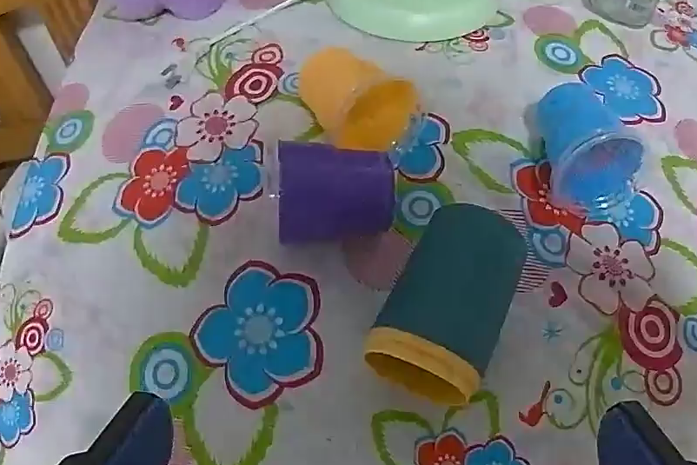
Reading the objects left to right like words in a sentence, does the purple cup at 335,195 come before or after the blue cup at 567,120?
Before
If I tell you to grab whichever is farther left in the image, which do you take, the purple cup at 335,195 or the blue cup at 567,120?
The purple cup
